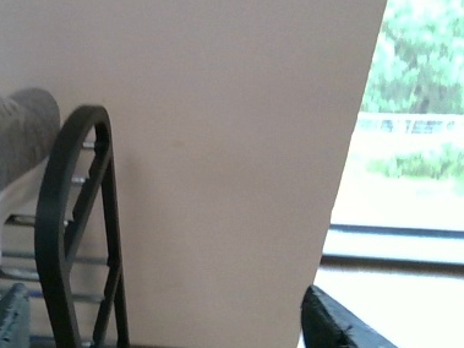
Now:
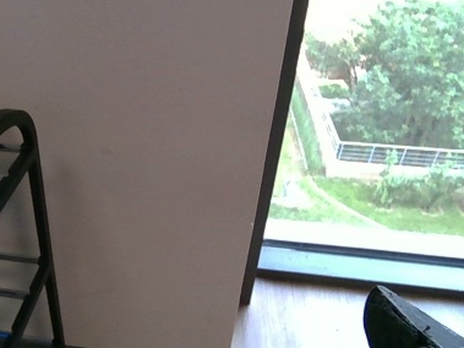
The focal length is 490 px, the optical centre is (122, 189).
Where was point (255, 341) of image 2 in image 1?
hidden
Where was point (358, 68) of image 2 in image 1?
hidden
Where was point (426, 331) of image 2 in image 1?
on the gripper
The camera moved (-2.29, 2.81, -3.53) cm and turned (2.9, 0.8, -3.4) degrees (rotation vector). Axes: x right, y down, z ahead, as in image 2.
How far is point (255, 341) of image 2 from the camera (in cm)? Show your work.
Same point in image 1: hidden, so can't triangulate
Estimated depth: about 93.0 cm
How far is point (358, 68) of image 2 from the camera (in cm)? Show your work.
Same point in image 1: hidden, so can't triangulate
Estimated depth: about 85.4 cm
